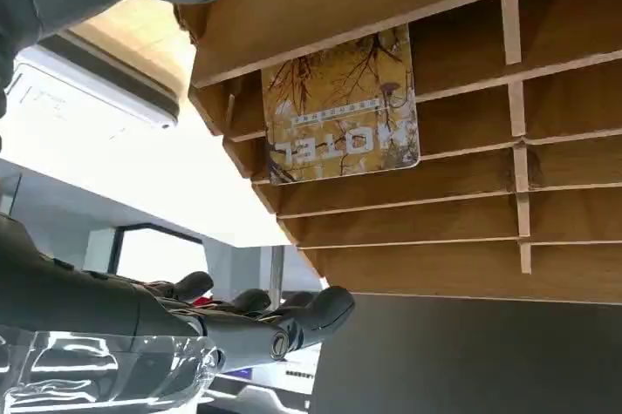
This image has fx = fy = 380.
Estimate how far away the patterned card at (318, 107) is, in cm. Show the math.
Actual size ~ 5.2 cm
Endpoints: (265, 115), (414, 95)
Apparent size = sqrt((414 - 265)**2 + (115 - 95)**2) = 150 px
Depth = focal length * actual size / apparent size = 380 * 5.2 / 150 = 13.2 cm
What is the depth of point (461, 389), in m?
0.22
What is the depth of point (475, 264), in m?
0.17
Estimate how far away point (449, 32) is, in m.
0.12
